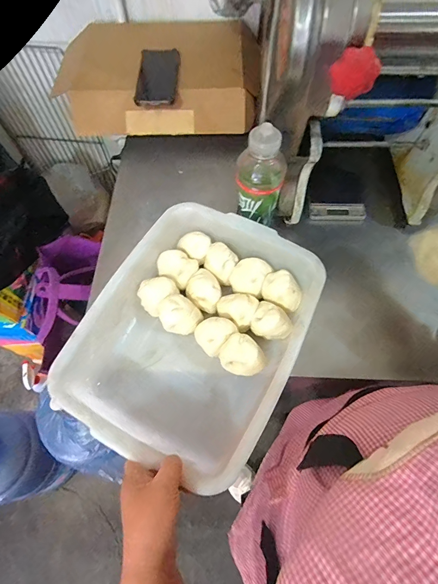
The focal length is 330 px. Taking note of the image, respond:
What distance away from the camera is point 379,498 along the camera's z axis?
0.211 metres

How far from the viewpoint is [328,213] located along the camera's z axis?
2.032 feet

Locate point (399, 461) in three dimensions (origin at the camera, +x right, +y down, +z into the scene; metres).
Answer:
(0.123, 0.115, 0.221)

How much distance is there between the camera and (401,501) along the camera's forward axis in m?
0.203

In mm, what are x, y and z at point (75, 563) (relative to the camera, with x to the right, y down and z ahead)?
(-479, 903, 1084)

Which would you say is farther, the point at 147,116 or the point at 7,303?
the point at 7,303

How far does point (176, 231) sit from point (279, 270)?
0.581ft

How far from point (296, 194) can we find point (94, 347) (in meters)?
0.404

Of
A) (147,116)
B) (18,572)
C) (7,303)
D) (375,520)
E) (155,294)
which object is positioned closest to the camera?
(375,520)

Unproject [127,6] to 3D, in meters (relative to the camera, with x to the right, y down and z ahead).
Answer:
(-0.213, -0.662, 0.756)

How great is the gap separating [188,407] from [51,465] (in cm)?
73.8

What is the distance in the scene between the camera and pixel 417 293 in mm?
567

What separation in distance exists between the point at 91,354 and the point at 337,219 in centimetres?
49.4

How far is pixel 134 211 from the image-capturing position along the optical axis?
2.091 feet

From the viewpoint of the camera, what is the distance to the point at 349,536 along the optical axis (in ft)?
0.661

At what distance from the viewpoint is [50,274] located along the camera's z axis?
0.657 meters

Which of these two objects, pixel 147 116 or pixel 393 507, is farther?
pixel 147 116

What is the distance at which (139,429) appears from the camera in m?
0.453

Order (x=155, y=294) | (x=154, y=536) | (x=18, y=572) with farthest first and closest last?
1. (x=18, y=572)
2. (x=155, y=294)
3. (x=154, y=536)

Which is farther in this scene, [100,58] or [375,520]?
[100,58]

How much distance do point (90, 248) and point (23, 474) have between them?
2.167 ft

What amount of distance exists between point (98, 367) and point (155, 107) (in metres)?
0.510

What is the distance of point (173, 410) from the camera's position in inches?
18.64
